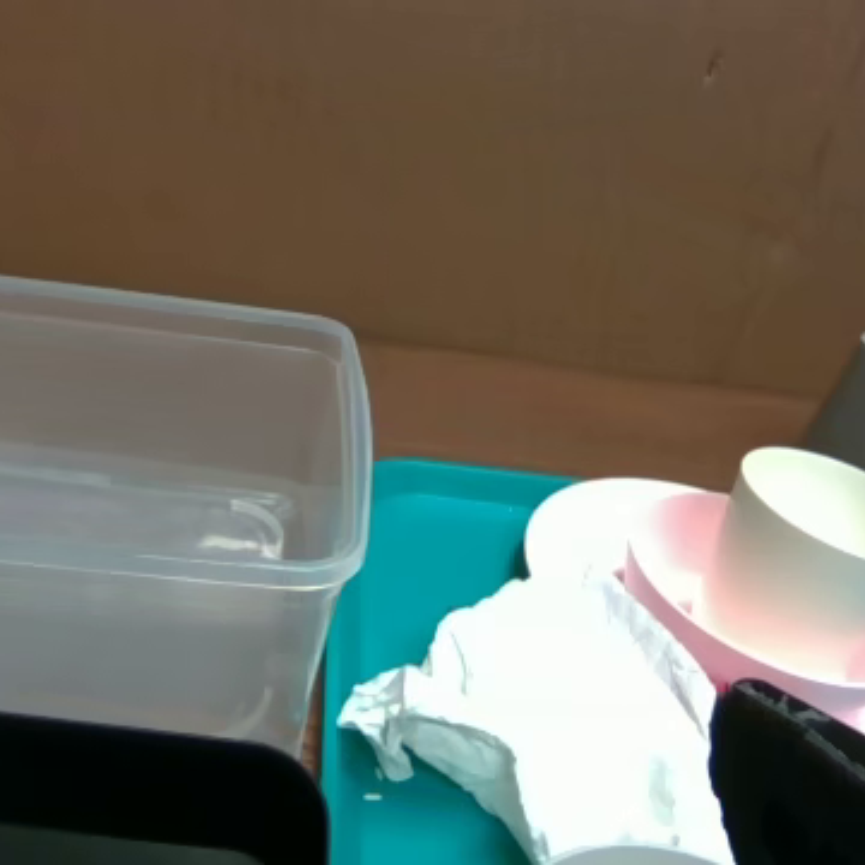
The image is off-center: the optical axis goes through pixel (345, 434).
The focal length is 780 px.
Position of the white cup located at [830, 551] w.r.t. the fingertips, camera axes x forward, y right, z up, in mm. (188, 179, -9)
